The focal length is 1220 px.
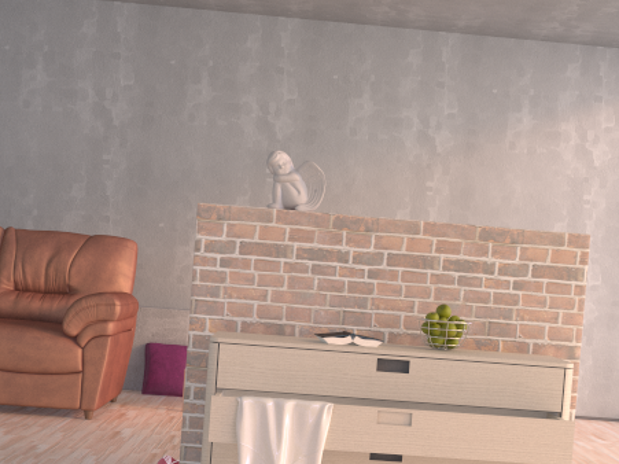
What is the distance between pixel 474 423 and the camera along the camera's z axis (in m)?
3.67

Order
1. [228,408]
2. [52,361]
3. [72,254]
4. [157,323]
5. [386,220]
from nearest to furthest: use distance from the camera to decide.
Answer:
1. [228,408]
2. [386,220]
3. [52,361]
4. [72,254]
5. [157,323]

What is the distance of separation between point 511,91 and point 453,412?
4.69 m

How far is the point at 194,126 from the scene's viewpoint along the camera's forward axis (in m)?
8.02

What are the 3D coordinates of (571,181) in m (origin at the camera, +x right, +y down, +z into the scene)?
(1.74, -0.33, 8.03)

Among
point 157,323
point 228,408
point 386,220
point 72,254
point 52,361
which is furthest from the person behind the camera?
point 157,323

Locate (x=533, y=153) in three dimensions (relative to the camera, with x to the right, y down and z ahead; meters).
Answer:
(1.48, -0.52, 8.04)

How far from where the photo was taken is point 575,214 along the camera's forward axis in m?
8.02

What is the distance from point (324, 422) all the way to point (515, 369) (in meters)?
0.67

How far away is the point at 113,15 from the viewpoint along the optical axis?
8.05 meters

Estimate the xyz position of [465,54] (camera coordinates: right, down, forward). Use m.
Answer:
(1.03, -1.16, 8.05)

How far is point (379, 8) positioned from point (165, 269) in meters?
2.15

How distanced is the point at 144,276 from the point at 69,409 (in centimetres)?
156

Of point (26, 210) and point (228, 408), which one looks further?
point (26, 210)

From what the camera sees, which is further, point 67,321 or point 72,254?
point 72,254

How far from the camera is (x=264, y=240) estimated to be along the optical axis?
171 inches

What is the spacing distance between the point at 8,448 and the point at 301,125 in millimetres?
3491

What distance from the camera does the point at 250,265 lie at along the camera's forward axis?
435 cm

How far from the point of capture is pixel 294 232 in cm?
435

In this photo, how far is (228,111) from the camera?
803cm

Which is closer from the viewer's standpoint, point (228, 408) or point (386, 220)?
point (228, 408)

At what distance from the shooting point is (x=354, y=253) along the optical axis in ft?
14.3

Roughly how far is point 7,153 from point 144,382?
1.75 m
